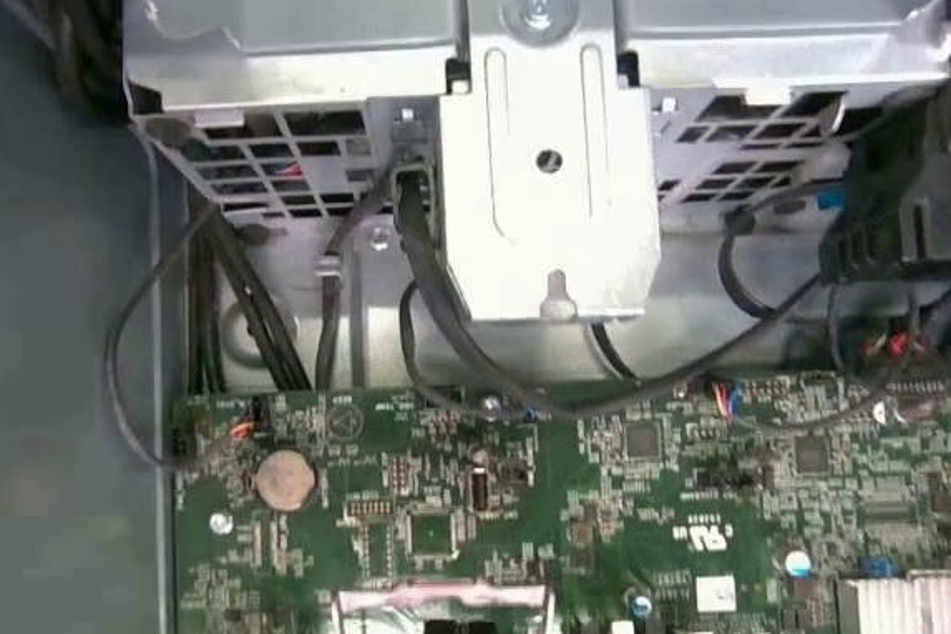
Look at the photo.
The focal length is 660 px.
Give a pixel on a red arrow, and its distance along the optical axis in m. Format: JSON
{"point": null, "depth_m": null}

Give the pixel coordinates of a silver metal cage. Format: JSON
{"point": [553, 151]}

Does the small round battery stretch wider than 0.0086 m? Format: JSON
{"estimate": true}

